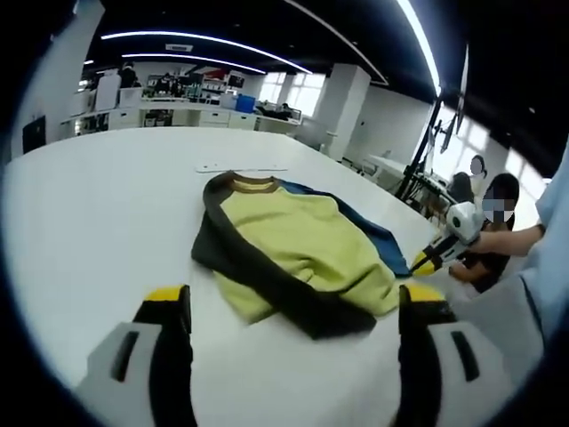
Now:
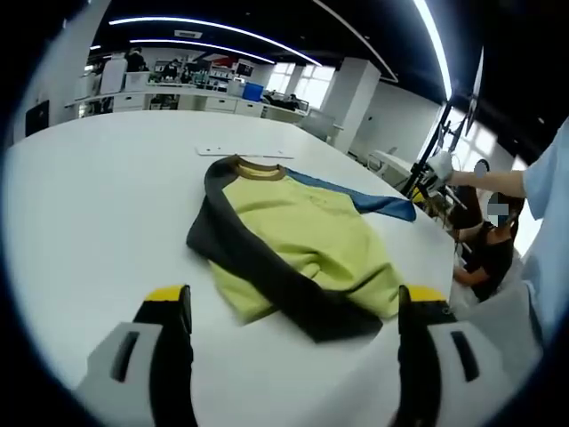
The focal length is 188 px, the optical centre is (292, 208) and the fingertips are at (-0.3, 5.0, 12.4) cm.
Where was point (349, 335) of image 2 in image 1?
[344, 332]
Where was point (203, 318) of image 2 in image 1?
[209, 321]
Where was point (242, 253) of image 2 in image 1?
[242, 262]
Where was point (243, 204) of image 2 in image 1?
[240, 217]
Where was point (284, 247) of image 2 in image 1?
[281, 255]
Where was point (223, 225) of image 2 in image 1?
[223, 238]
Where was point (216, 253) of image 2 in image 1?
[219, 264]
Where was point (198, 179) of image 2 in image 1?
[197, 195]
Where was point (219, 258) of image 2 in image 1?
[221, 268]
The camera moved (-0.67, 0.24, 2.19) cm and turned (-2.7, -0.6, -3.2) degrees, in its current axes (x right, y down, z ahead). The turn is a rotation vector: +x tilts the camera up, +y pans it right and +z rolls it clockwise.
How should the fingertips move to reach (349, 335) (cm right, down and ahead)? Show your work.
Match in image 1: (344, 332)
Lens distortion: too large to triangulate
Estimated depth ≈ 16.1 cm
Right of the camera ≈ 6.1 cm
Down from the camera ≈ 13.8 cm
Offset = (right, down, depth) - fingertips = (6.1, 13.8, 16.1) - (-0.3, 5.0, 12.4) = (6.4, 8.8, 3.7) cm
Would closing now pinch that exact spot? no
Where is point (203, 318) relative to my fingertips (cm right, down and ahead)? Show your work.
Match in image 1: (209, 321)
Lens distortion: too large to triangulate
Estimated depth ≈ 13.3 cm
Right of the camera ≈ -8.0 cm
Down from the camera ≈ 9.9 cm
Offset = (right, down, depth) - fingertips = (-8.0, 9.9, 13.3) - (-0.3, 5.0, 12.4) = (-7.7, 4.9, 0.9) cm
Would closing now pinch that exact spot? no
